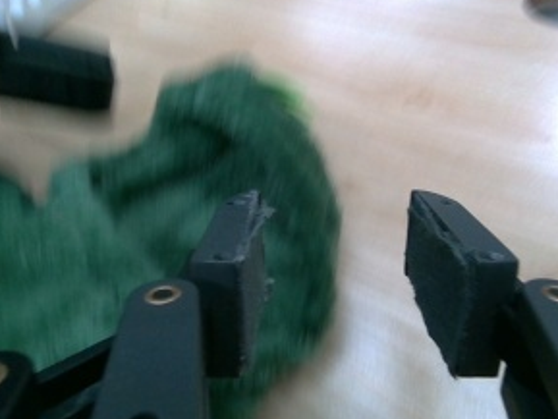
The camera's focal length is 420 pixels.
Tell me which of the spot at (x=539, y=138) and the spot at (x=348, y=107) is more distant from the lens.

I'd go with the spot at (x=348, y=107).

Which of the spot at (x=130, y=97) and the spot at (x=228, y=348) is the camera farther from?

The spot at (x=130, y=97), by depth.

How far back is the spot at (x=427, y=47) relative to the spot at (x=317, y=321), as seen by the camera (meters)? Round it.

I'd say 0.08 meters.

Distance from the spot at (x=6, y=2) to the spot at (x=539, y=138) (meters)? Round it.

I'd say 0.33 meters.

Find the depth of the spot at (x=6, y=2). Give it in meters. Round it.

The camera is 0.28 meters from the spot at (x=6, y=2).

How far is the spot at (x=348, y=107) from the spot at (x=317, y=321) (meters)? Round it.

Looks like 0.11 meters.

